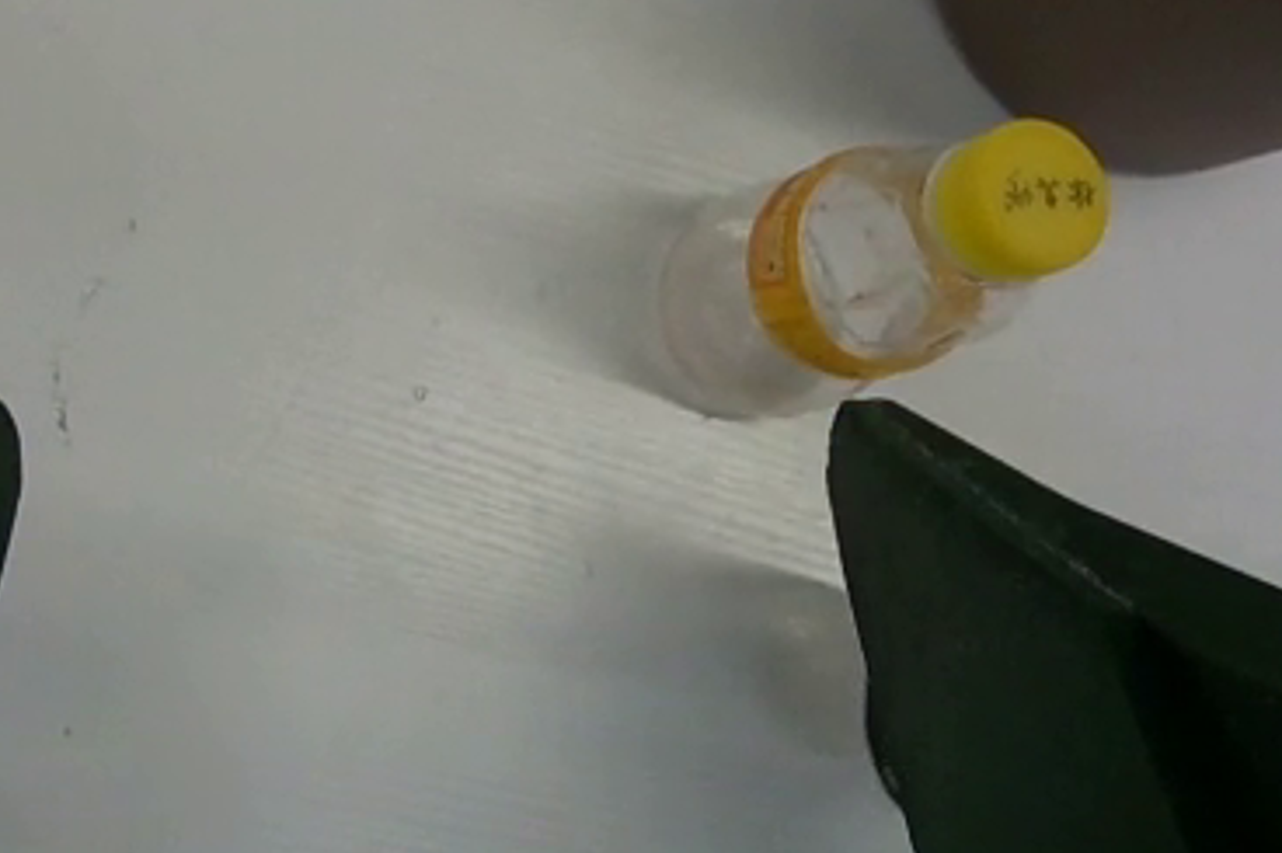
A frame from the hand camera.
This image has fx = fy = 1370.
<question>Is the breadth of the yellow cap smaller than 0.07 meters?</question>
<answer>Yes</answer>
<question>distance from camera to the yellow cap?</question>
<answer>0.272 meters</answer>
